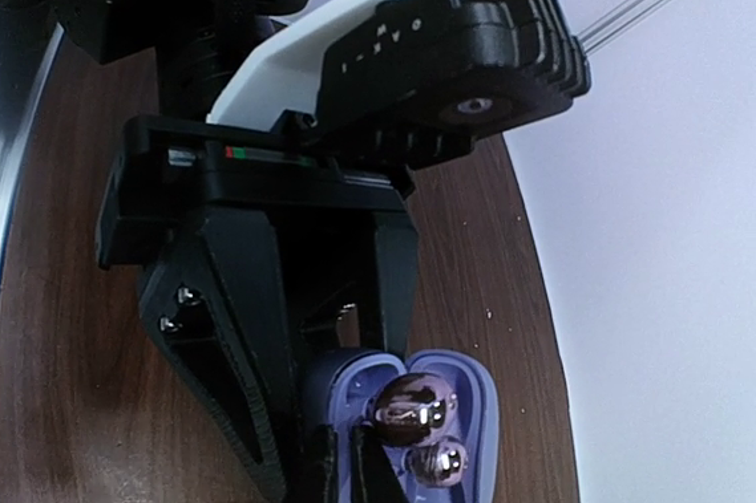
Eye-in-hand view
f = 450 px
Question: What would it take, sideways and vertically, for the arm to point at the shiny lavender-silver earbud at (412, 413)? (Unit: mm)
Answer: 14mm to the right, 13mm up.

Question: Camera distance of the shiny lavender-silver earbud at (412, 413)? (Unit: mm)
Answer: Approx. 86mm.

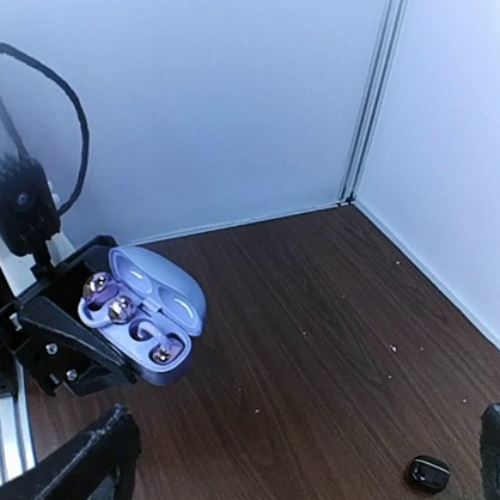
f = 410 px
Question: Camera distance of the charging case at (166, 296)? (Unit: mm)
Answer: Approx. 181mm.

